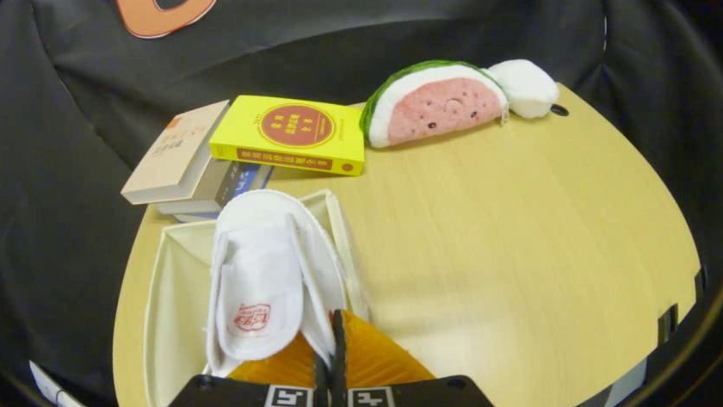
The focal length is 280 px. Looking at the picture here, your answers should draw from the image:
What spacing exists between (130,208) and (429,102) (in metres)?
0.96

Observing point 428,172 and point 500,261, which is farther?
point 428,172

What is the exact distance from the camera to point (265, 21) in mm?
498

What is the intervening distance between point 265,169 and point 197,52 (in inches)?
17.17

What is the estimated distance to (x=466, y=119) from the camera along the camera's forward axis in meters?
0.47

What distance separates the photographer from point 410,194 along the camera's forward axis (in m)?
0.44

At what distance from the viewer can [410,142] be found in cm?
53.3

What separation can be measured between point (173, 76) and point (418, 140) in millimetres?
662

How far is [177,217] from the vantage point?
45.0 centimetres

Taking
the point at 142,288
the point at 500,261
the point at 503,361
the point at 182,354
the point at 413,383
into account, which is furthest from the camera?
the point at 142,288

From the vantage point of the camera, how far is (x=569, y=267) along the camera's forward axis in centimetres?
29.2

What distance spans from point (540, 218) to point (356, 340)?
1.229 ft

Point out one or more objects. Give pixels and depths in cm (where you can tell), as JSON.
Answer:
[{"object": "white plush", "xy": [524, 87], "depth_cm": 45.6}, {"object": "wooden table", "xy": [514, 239], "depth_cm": 34.5}, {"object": "yellow book", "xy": [291, 133], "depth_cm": 45.5}, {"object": "open cream storage box", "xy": [169, 292], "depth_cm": 21.3}, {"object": "watermelon-slice plush", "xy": [436, 103], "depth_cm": 44.0}, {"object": "white slipper", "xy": [260, 282]}]

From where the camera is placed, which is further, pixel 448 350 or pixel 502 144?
pixel 502 144

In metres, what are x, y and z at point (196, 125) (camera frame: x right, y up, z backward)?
(-0.335, 0.182, -0.473)

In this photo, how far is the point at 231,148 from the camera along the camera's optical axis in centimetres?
41.7

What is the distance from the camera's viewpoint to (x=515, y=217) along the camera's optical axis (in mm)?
370

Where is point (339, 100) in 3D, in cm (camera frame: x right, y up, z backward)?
(-5.8, 33.0, -72.3)
